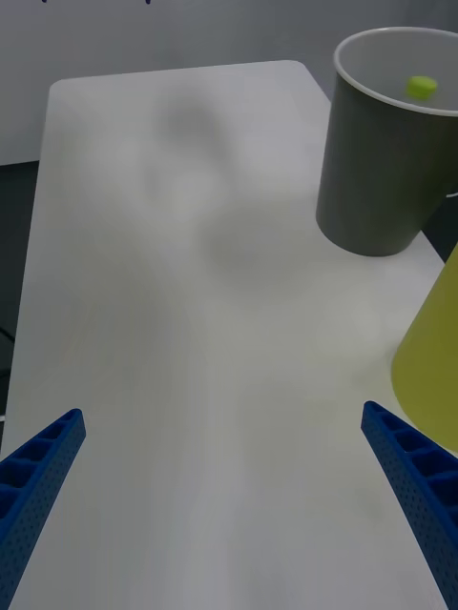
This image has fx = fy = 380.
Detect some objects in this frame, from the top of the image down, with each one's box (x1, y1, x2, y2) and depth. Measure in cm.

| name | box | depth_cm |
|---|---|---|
| gray cup | [317, 28, 458, 256] | 41.6 |
| small green object | [406, 76, 438, 100] | 42.0 |
| yellow cup | [391, 246, 458, 451] | 36.2 |

